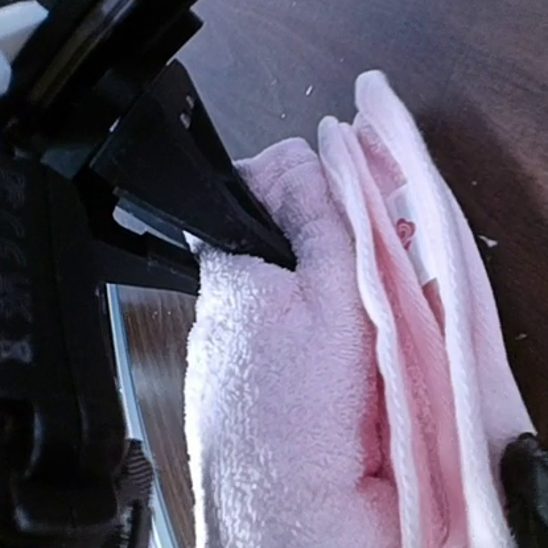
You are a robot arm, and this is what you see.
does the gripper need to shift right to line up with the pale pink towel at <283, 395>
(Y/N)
N
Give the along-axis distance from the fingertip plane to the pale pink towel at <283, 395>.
around 9 mm
